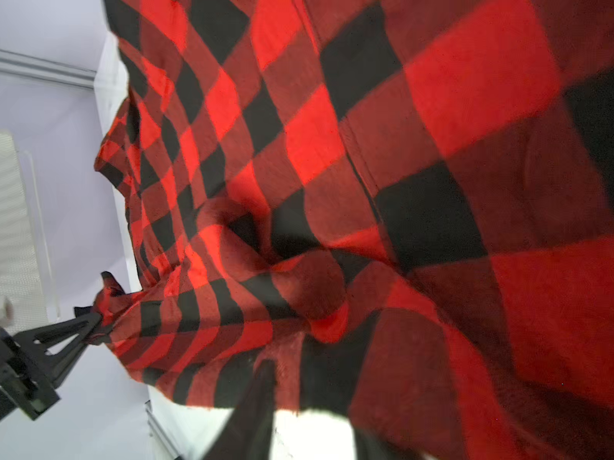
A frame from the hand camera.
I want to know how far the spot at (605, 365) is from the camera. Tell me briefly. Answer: 7.7 cm or so.
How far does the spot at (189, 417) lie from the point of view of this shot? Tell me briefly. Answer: Maybe 41.7 cm.
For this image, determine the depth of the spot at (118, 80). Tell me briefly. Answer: I'd estimate 44.0 cm.
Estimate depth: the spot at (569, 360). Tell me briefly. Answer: Estimated at 8.3 cm.
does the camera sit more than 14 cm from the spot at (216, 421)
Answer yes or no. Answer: yes
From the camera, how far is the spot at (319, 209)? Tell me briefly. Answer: Approximately 15.3 cm.
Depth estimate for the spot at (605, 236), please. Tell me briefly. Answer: About 7.2 cm.
